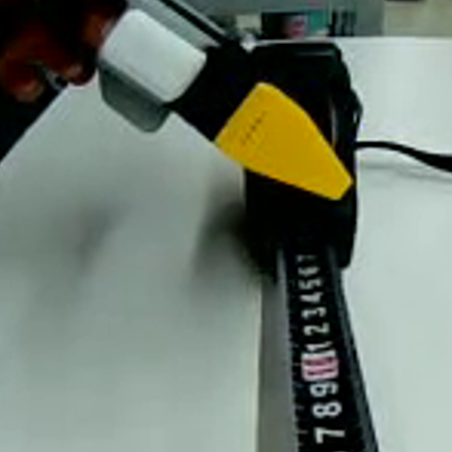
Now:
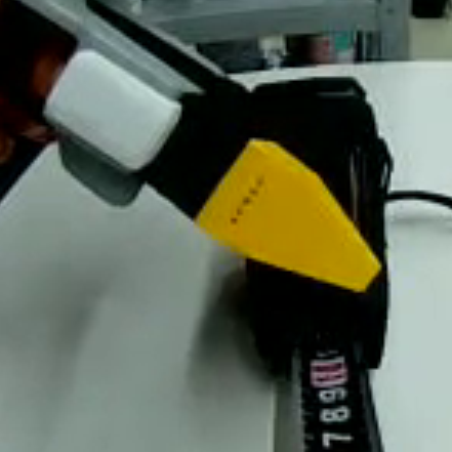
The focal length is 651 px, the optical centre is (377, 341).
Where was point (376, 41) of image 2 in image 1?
[350, 20]
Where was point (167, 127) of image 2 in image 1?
[195, 70]
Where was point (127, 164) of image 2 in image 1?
[162, 97]
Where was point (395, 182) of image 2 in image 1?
[362, 133]
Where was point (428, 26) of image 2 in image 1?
[402, 7]
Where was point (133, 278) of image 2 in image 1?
[137, 207]
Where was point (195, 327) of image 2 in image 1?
[193, 244]
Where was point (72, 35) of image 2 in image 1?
out of view
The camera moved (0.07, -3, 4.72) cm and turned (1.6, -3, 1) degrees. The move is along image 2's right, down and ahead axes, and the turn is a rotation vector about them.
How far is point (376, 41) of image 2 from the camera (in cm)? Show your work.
Match in image 1: (350, 20)
Lens distortion: too large to triangulate
Depth ≈ 93.3 cm
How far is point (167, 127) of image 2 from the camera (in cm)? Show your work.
Match in image 1: (195, 70)
Lens distortion: too large to triangulate
Depth ≈ 16.4 cm
